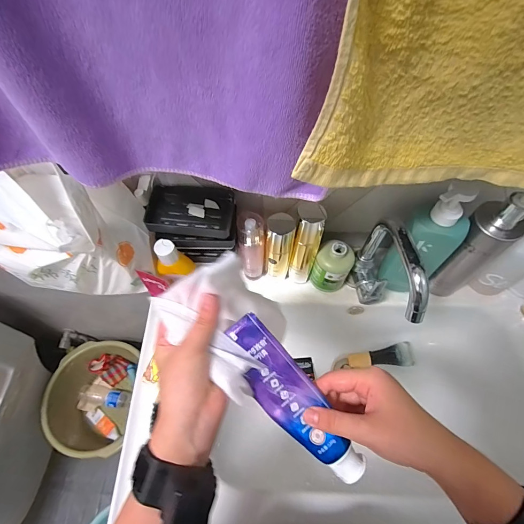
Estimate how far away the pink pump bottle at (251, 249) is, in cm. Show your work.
Edges: (250, 211), (253, 280)
Actual size ≈ 12.4 cm
Size in the image = √((253 − 250)² + (280 − 211)²) = 69 px
Focal length ≈ 330 px
Distance = focal length × actual size / size in the image = 330 × 12.4 / 69 = 59.3 cm
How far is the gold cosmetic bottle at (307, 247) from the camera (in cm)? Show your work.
Edges: (313, 202), (302, 283)
Actual size ≈ 14.8 cm
Size in the image = √((313 − 302)² + (283 − 202)²) = 82 px
Distance = focal length × actual size / size in the image = 330 × 14.8 / 82 = 59.6 cm
